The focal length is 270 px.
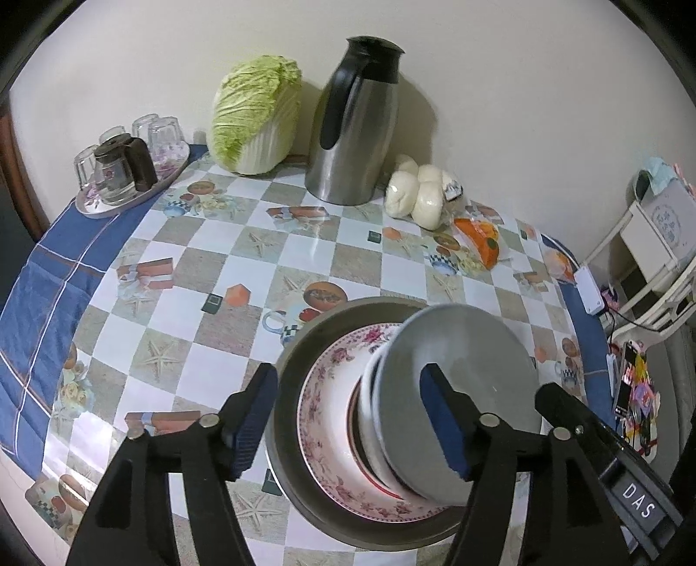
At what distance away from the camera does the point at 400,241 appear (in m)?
0.40

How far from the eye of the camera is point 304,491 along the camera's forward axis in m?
0.15

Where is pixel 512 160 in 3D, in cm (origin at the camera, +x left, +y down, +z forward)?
(-35.1, -29.3, 42.8)

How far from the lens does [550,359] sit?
334 mm

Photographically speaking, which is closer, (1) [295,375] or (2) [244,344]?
(1) [295,375]

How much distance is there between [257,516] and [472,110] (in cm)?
66.2

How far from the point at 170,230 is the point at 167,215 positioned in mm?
38

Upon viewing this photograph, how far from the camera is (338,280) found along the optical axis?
13.00 inches

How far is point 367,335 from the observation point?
9.55 inches

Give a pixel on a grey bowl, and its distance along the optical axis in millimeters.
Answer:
(469, 348), 147 millimeters

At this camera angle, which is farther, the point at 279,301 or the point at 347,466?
the point at 279,301

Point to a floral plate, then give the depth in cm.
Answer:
(321, 391), 21.5 cm

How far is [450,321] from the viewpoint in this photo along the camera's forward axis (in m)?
0.14

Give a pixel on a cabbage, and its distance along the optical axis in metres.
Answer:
(256, 117), 0.305 metres

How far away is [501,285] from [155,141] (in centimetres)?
69.7

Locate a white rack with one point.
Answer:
(652,243)

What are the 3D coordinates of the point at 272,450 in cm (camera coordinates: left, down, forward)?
(5.3, 10.9, 16.4)

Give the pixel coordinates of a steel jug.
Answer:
(352, 130)

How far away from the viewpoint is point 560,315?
0.40 m

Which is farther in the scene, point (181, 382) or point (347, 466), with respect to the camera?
point (181, 382)

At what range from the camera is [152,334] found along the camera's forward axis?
0.24m

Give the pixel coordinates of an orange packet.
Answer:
[482, 243]

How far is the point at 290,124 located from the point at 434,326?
1.277 ft
